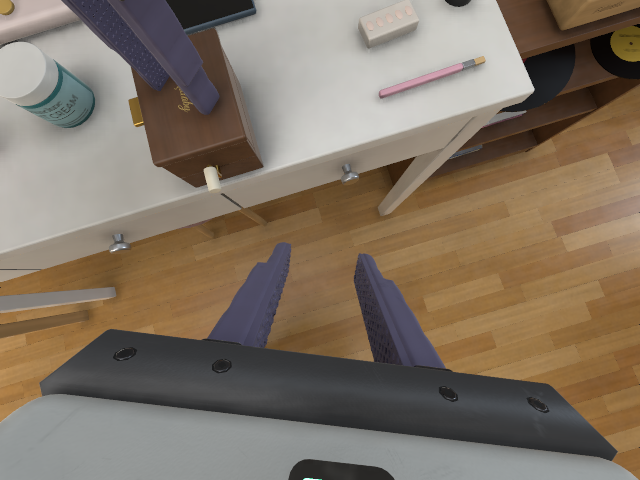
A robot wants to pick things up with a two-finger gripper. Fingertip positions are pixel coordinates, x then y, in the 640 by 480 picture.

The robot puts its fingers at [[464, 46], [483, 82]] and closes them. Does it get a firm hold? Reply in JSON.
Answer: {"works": false, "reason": "off_balance"}

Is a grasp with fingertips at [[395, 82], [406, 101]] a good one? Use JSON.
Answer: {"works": false, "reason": "slips"}

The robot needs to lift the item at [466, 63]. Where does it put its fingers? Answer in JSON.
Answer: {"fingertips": [[427, 68], [436, 89]]}

